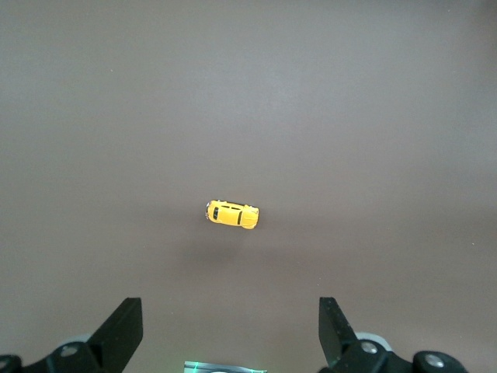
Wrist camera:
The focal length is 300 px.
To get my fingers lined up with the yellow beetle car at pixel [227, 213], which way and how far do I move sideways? Roughly 4 centimetres left.
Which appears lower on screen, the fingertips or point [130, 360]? Point [130, 360] is lower in the shot.
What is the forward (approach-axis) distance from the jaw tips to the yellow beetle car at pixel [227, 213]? Roughly 44 centimetres ahead of the tips.
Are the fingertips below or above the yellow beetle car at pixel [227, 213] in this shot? The fingertips appear below the yellow beetle car at pixel [227, 213] in the shot.
